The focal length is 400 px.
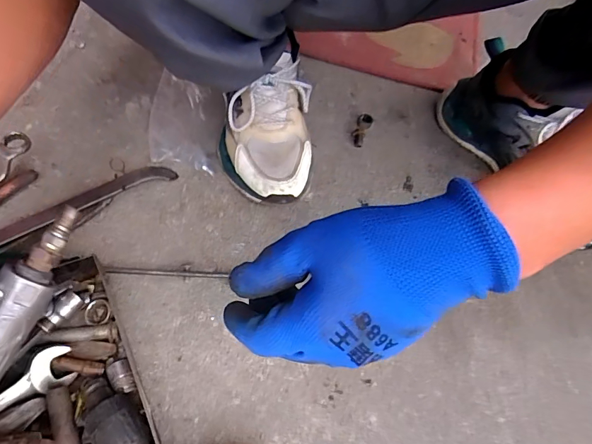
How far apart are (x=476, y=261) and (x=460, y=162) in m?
0.37

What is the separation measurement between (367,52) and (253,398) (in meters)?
0.50

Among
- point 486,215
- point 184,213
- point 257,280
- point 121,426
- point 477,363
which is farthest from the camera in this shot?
point 184,213

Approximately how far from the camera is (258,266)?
232 mm

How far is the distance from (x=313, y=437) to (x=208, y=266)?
0.19 metres

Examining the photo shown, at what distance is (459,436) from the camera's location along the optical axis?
1.168 feet

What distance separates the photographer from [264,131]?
44.3 centimetres

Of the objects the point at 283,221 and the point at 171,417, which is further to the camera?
the point at 283,221

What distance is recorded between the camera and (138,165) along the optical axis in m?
0.46

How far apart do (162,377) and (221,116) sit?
0.33 m

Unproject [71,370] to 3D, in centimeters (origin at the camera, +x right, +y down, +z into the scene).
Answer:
(-18.7, 12.4, 32.2)

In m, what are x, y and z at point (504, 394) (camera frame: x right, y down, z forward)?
(0.186, 0.155, 0.380)

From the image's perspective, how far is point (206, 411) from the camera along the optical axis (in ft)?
1.13

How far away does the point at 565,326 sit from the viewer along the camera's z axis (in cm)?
40.8

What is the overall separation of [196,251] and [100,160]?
6.60 inches

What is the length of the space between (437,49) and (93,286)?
57.7 cm

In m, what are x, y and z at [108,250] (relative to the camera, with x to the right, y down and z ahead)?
(-0.194, 0.030, 0.402)

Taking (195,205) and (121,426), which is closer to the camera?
(121,426)

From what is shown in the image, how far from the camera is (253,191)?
0.44 meters

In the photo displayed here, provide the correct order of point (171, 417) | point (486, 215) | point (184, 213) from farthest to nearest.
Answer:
point (184, 213)
point (171, 417)
point (486, 215)

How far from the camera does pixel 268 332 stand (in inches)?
8.45

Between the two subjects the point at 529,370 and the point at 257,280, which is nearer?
the point at 257,280

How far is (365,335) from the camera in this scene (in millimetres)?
199
